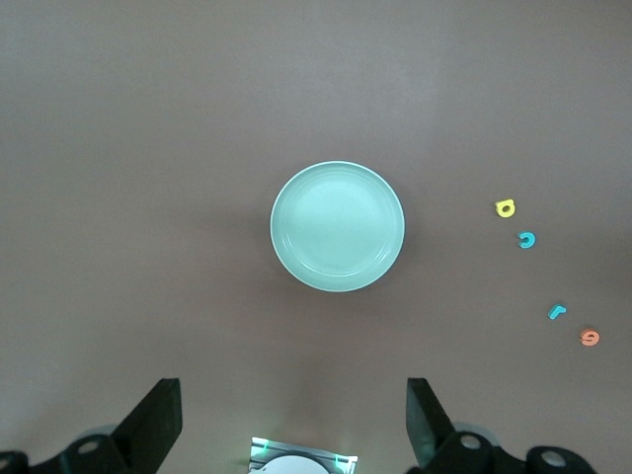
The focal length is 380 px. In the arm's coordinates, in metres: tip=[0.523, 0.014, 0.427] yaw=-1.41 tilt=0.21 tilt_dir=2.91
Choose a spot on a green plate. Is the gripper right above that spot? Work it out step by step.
Green plate: at (337, 219)
Where the gripper would land: (335, 202)
Error right in the picture ≈ 0.004 m
Error up in the picture ≈ -0.027 m
Picture right, in the arm's axes = (cos(yaw), sin(yaw)) = (cos(-1.41), sin(-1.41)) = (0.160, -0.987)
Picture up, in the arm's axes = (-sin(yaw), cos(yaw)) = (0.987, 0.160)
Move = error right × picture right + error up × picture up = 0.004 × (0.160, -0.987) + (-0.027) × (0.987, 0.160) = (-0.026, -0.008) m
Goal = tip + move = (0.523, 0.014) + (-0.026, -0.008) = (0.497, 0.006) m
Distance to move = √((-0.026)² + (-0.008)²) = 0.027 m
Lined up (within 0.02 m)? 0.027 ≥ 0.02, so no
